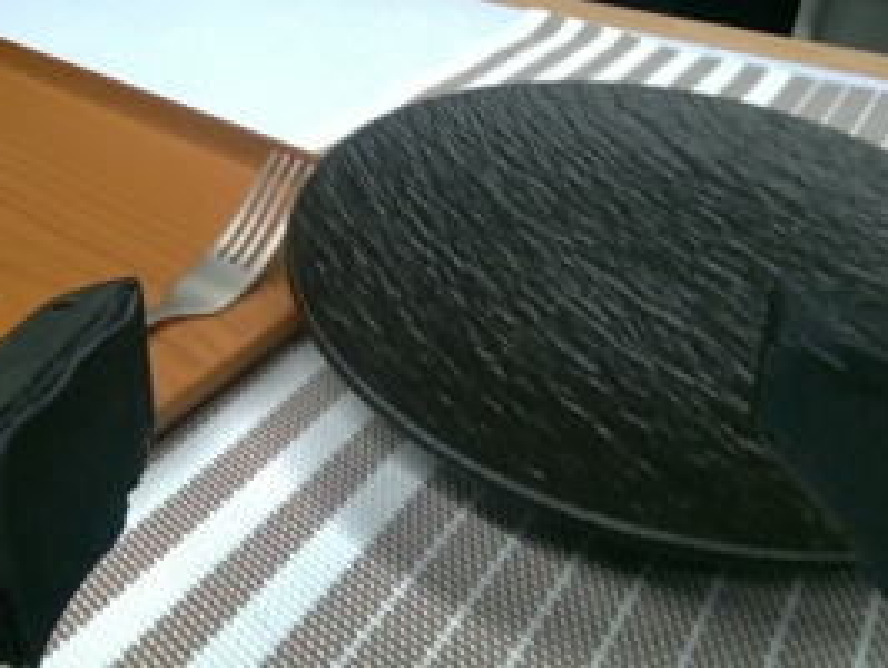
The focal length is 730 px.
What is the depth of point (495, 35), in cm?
42.2
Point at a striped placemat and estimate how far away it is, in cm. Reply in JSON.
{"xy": [315, 549], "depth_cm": 15.8}
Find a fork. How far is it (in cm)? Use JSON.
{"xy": [218, 278], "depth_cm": 22.9}
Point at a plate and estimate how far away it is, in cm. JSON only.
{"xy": [552, 232], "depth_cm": 23.2}
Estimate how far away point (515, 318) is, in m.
0.196
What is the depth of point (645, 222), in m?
0.236
